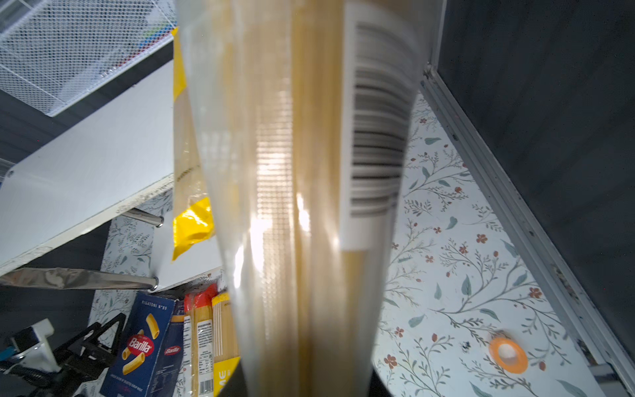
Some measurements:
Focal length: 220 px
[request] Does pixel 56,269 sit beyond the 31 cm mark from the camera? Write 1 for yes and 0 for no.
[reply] 1
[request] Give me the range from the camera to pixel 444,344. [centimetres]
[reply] Approximately 36.0 cm
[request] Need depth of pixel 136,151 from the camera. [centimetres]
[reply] Approximately 26.5 cm
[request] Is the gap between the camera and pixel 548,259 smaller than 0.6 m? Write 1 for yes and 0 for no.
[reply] 1
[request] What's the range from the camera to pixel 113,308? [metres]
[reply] Approximately 0.662 m
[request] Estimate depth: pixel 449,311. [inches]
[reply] Approximately 14.7 in
